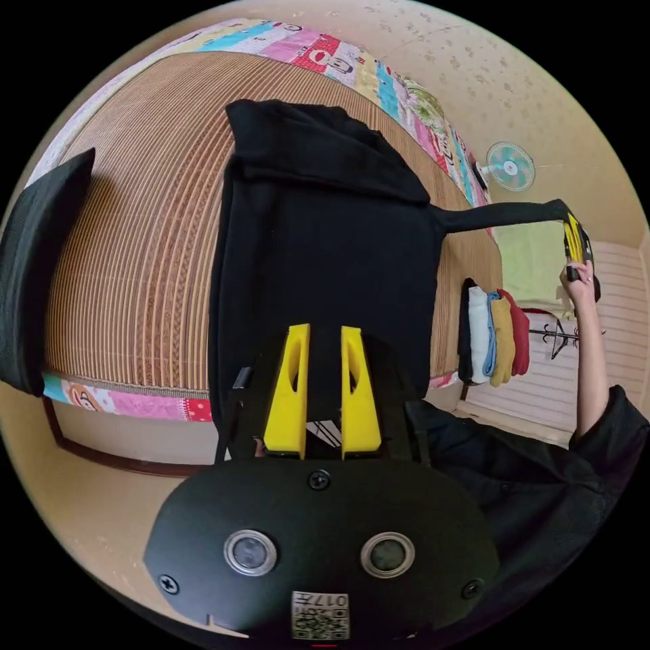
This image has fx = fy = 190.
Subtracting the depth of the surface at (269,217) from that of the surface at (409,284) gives 17 centimetres.
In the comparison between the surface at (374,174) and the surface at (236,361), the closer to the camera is the surface at (236,361).
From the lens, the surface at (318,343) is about 32 centimetres away.
